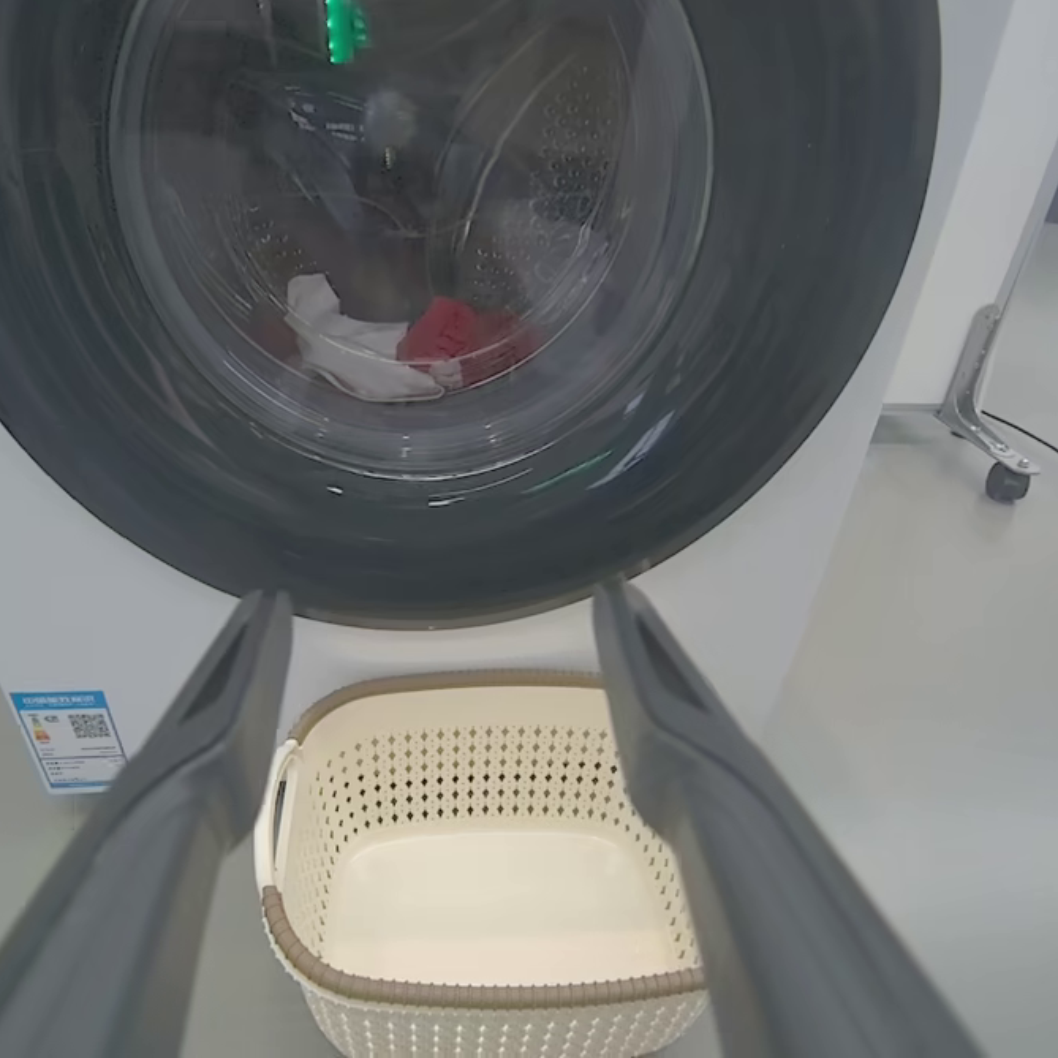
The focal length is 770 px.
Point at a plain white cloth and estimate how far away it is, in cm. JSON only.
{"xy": [347, 348], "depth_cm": 45.1}
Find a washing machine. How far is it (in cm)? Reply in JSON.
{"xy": [171, 320], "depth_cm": 42.6}
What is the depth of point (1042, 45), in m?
0.86
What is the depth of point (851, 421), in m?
0.47
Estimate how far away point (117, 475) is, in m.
0.43
